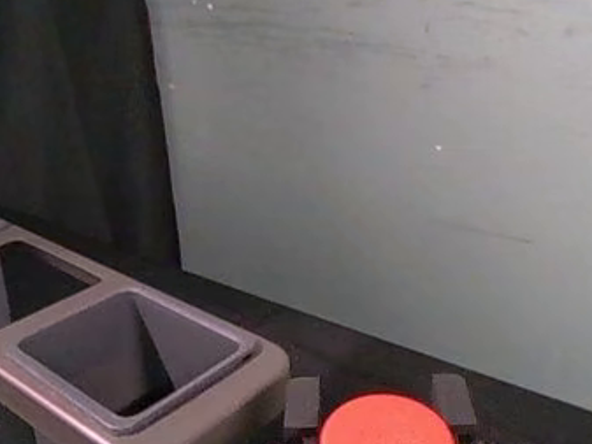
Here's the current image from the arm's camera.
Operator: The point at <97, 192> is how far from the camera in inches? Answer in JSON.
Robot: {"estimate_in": 39}
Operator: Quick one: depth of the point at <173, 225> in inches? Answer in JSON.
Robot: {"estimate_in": 42}
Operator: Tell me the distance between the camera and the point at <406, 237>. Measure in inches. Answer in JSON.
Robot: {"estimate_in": 33}
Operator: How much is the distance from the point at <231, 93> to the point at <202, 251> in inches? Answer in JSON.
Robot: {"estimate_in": 11}
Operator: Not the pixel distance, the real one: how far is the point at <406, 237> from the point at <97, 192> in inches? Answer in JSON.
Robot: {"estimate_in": 18}
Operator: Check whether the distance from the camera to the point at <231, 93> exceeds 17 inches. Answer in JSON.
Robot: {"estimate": true}
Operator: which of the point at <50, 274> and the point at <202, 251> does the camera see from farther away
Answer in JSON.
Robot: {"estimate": "point at <202, 251>"}
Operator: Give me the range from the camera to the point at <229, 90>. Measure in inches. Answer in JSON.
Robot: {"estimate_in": 35}
